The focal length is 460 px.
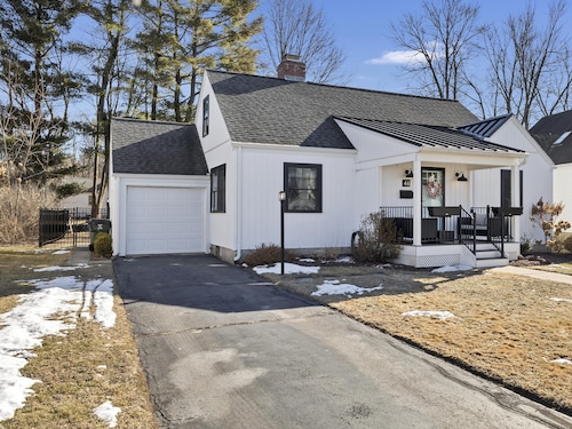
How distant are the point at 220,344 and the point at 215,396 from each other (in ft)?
4.76

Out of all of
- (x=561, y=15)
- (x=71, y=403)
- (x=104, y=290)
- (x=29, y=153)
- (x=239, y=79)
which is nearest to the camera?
(x=71, y=403)

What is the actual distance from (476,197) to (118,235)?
1084cm

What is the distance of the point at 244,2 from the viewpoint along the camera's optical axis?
25.0 m

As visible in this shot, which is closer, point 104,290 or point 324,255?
point 104,290

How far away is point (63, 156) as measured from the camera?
25188 mm

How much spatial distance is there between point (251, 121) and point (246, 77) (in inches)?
127

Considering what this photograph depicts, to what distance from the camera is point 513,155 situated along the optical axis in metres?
11.6

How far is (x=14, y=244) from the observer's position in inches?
676

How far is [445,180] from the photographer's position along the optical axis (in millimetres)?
13423

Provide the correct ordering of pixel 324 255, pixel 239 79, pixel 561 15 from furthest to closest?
pixel 561 15 → pixel 239 79 → pixel 324 255

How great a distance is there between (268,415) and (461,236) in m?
10.2

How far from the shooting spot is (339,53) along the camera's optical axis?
1172 inches

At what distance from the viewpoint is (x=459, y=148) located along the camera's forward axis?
10.9 metres

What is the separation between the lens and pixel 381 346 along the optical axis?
207 inches

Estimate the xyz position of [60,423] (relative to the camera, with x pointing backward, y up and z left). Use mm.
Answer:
(-3385, -1471, 1582)

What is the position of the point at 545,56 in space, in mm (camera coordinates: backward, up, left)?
(-29501, 10446, -17131)

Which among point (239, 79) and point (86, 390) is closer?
point (86, 390)

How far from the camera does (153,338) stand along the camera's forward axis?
571cm

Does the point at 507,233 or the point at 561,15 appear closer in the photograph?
the point at 507,233

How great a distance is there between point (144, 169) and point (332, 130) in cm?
578

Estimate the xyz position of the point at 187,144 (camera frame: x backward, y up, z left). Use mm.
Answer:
(-16279, 2422, 3405)

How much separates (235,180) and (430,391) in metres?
8.91
